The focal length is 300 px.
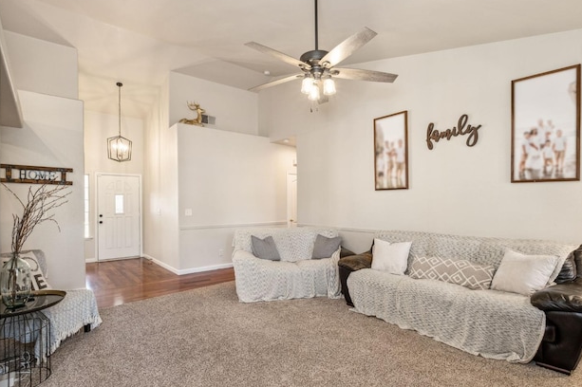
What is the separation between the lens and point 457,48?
3672 millimetres

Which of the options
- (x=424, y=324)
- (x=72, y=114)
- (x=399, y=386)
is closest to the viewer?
(x=399, y=386)

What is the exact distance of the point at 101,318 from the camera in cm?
341

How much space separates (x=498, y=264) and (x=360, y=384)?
197cm

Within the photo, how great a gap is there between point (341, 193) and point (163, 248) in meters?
3.78

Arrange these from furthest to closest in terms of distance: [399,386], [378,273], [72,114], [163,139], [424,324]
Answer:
1. [163,139]
2. [72,114]
3. [378,273]
4. [424,324]
5. [399,386]

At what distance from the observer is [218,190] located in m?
5.97

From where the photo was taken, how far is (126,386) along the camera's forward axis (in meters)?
2.17

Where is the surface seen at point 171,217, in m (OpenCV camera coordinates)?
(-2.28, 0.46, 5.75)

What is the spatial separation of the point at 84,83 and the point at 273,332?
19.3ft

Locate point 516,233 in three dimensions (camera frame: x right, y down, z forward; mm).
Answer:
(2442, 439, 3259)

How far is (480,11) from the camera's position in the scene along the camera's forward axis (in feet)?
9.35

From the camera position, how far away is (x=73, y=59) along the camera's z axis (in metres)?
4.71

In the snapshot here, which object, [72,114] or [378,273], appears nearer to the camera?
[378,273]

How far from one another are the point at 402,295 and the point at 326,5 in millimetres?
3064

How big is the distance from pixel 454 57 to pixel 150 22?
3.86 metres

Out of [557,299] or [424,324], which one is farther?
[424,324]

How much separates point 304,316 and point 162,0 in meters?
3.88

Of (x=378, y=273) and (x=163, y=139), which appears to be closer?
(x=378, y=273)

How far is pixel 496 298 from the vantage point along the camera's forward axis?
8.36 ft

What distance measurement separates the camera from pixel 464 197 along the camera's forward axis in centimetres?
364

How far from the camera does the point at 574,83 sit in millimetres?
2873

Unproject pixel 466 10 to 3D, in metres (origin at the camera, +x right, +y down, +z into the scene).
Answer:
(1.67, -1.73, 2.87)
